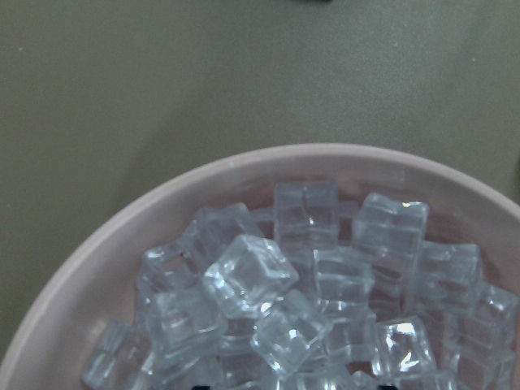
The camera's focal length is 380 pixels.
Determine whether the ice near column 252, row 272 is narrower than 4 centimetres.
Yes.
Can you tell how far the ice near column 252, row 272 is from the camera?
It's roughly 0.135 metres from the lens.
